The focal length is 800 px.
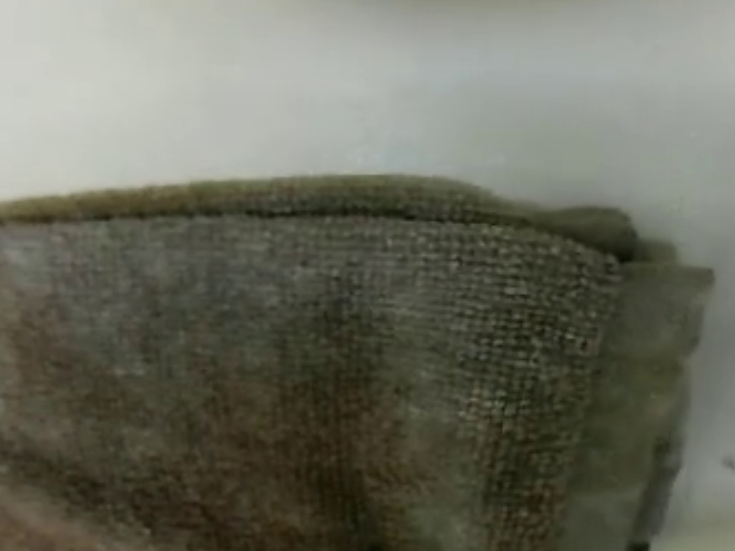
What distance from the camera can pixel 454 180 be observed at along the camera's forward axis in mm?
135

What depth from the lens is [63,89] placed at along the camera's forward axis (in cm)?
14.1

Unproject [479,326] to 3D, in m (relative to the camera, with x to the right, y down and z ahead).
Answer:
(0.017, 0.008, 0.125)

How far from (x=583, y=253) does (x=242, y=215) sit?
56mm

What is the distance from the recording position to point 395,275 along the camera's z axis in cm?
12.9

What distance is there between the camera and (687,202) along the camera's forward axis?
13.0 centimetres

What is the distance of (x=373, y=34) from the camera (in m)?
0.13

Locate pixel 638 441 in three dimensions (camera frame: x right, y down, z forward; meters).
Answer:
(0.045, 0.027, 0.126)

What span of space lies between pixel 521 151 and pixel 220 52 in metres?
0.05

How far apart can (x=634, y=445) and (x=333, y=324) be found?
54 mm

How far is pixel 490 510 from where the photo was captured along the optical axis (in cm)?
12.4

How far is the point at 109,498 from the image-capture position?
0.485 ft

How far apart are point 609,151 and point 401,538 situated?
0.07 meters

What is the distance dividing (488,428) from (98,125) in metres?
0.09

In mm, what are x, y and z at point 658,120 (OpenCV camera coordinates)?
(48, -27, 127)

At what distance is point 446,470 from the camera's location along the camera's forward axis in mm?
128

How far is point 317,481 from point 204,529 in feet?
0.08

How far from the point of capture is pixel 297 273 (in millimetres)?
133
